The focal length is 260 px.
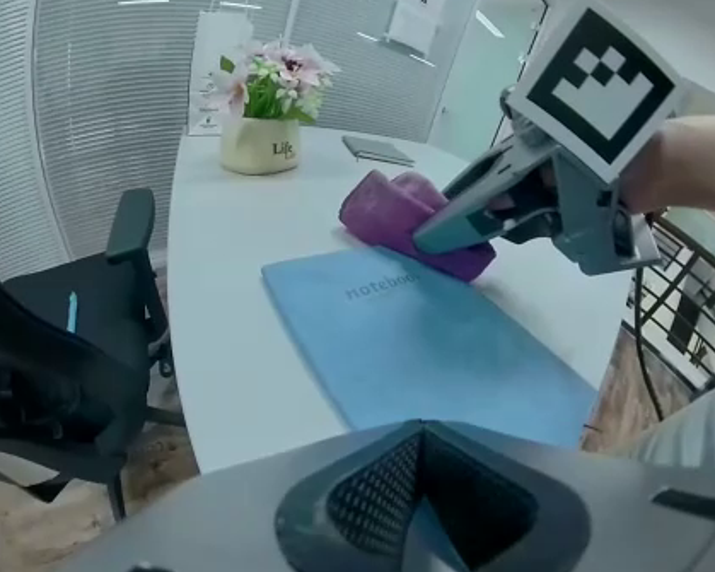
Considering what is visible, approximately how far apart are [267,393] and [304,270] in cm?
9.2

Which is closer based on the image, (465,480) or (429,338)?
(465,480)

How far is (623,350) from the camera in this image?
1220 mm

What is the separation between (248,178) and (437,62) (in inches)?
69.88

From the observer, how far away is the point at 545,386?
13.1cm

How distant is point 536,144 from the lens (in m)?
0.106

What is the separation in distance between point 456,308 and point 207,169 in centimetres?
40.0

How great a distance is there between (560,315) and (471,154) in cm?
245.4

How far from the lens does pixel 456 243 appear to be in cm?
17.7

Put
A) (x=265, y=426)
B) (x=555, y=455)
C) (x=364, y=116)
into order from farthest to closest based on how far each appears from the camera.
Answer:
(x=364, y=116), (x=265, y=426), (x=555, y=455)

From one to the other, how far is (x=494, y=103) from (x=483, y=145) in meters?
0.414

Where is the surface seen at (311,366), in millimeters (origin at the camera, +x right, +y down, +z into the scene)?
(-25, 42, 135)

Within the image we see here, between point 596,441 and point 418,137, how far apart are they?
2.167m

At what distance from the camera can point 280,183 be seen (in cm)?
35.3

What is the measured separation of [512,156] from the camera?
126 mm

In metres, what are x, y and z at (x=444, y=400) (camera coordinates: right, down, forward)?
(0.044, 0.061, 0.122)

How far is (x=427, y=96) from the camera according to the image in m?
1.485

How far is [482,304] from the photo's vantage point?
19.0 centimetres

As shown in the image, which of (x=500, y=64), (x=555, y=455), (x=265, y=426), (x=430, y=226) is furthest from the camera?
(x=500, y=64)

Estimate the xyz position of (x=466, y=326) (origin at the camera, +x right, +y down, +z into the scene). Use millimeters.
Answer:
(75, 29, 167)

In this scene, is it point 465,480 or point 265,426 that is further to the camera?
point 265,426

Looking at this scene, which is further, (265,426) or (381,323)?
(381,323)

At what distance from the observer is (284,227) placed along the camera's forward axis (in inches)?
10.04
